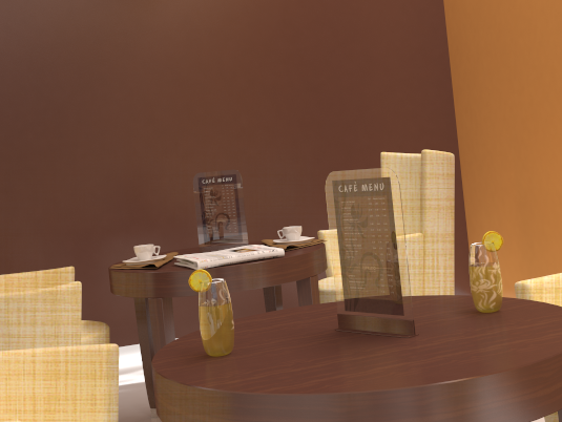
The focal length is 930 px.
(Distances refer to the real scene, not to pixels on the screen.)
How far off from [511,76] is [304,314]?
2837mm

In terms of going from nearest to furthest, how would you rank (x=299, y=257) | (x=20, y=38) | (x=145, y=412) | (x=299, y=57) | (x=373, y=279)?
(x=373, y=279) < (x=299, y=257) < (x=145, y=412) < (x=20, y=38) < (x=299, y=57)

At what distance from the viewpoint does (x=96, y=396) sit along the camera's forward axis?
209 centimetres

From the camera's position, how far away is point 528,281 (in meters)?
2.37

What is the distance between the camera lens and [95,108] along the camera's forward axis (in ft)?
16.6

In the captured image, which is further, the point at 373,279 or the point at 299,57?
the point at 299,57

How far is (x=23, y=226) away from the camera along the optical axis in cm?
496

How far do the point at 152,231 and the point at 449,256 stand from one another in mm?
1846

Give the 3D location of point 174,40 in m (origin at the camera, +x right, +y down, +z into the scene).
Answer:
(-0.59, -0.95, 5.15)

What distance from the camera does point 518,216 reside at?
4.80 meters

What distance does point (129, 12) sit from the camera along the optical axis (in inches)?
200

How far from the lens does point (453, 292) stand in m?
4.07

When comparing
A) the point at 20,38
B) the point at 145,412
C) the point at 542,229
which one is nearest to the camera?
the point at 145,412

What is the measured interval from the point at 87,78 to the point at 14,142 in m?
0.52

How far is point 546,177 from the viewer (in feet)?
14.5

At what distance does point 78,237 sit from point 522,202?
2346 millimetres

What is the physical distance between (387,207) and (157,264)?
177cm

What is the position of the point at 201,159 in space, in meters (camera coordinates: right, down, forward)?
(-0.45, -0.29, 5.21)

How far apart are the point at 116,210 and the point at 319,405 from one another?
3736mm

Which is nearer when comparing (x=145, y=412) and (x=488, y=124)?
(x=145, y=412)

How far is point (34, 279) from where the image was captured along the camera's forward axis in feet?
12.8

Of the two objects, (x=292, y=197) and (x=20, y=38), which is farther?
(x=292, y=197)

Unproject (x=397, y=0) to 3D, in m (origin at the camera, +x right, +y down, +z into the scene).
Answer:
(0.69, -1.24, 5.41)
